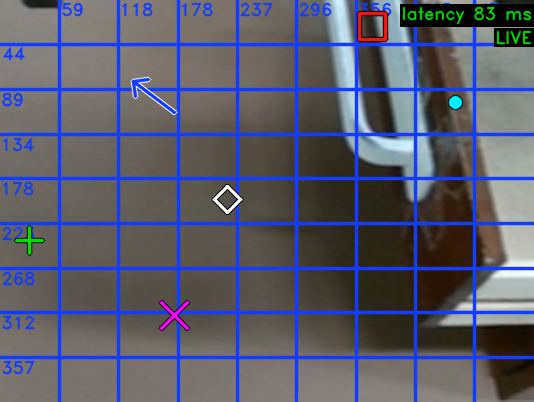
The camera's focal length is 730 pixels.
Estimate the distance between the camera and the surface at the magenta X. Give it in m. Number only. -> 0.463
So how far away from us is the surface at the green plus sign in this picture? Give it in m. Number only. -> 0.468
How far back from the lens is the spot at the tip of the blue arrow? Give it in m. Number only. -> 0.551
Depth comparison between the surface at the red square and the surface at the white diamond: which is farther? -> surface at the white diamond
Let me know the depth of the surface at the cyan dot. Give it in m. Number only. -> 0.343
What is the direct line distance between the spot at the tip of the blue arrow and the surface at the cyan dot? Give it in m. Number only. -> 0.282
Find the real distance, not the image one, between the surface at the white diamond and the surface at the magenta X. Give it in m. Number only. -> 0.096
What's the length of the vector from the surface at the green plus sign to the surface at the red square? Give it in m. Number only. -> 0.251
